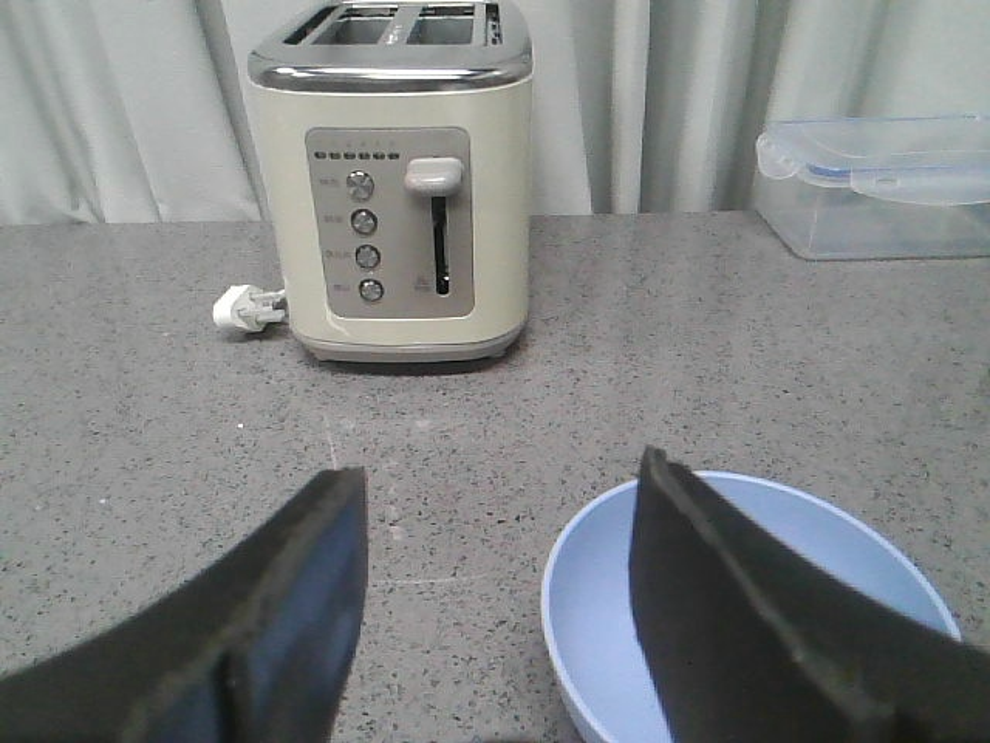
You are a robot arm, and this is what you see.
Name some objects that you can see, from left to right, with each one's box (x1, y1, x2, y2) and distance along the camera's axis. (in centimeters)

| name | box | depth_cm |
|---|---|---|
| white power plug | [212, 285, 286, 333] | 49.1 |
| cream toaster | [249, 0, 532, 362] | 38.0 |
| light blue plate | [541, 472, 961, 743] | 28.2 |
| clear plastic container | [755, 116, 990, 260] | 55.0 |

